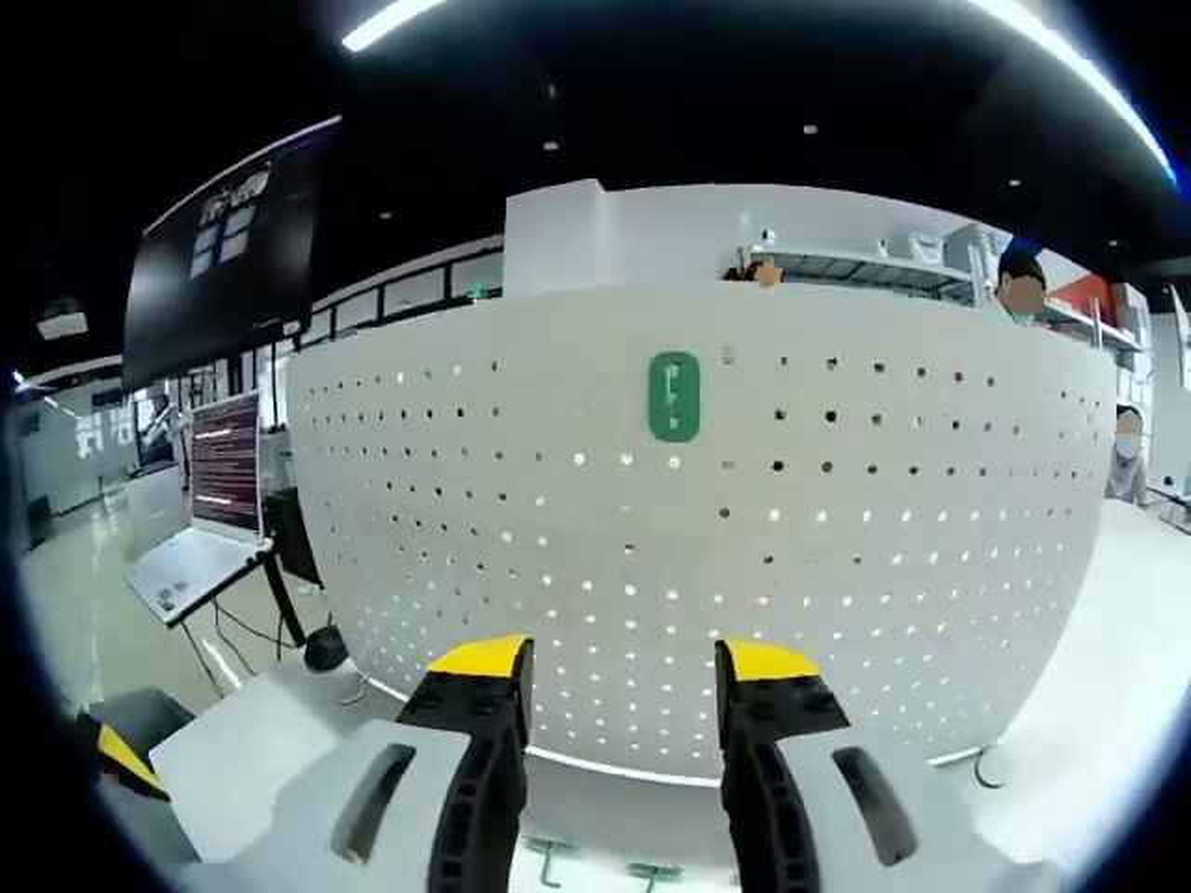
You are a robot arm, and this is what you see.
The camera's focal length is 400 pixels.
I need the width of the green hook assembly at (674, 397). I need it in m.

0.025m.

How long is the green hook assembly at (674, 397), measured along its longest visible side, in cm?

4.4cm.

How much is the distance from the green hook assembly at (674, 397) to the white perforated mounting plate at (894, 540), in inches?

5.6in.

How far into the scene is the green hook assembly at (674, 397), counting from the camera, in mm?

188mm.

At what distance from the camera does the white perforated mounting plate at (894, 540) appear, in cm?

17.1cm.

